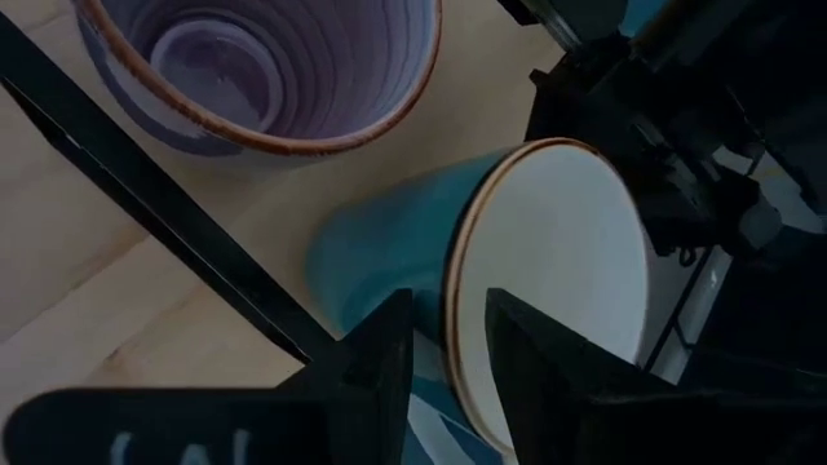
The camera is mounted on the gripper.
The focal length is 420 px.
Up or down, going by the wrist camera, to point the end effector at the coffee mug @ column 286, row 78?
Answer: up
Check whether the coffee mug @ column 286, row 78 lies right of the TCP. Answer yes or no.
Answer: no
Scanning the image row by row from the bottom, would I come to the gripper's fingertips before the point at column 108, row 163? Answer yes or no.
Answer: yes
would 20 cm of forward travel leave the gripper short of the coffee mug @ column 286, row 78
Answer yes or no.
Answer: no
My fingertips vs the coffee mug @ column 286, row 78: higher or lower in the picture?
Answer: lower
